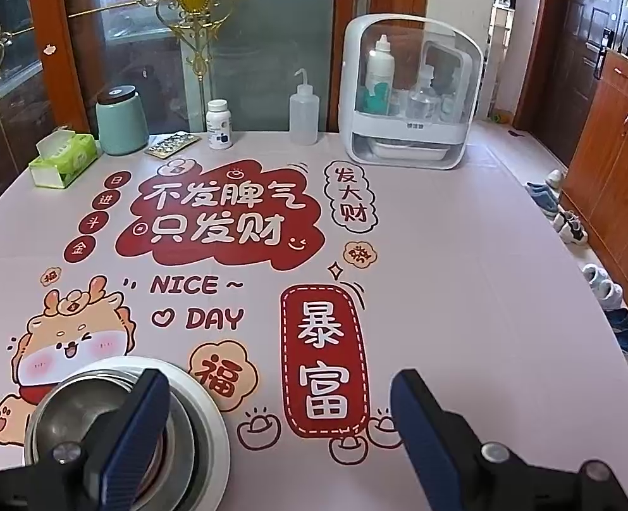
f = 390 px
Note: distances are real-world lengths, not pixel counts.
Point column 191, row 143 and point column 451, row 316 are 63 centimeters apart.
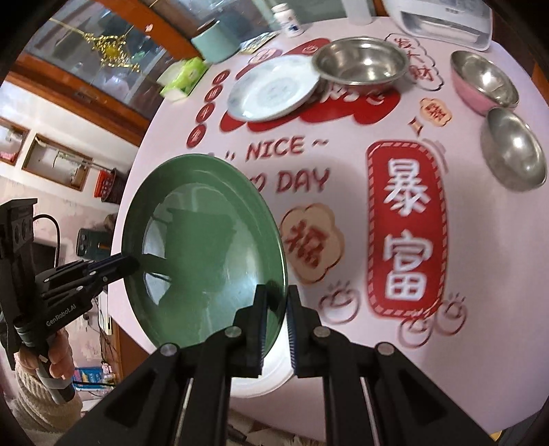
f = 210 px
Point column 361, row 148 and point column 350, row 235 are 11 centimeters apart.
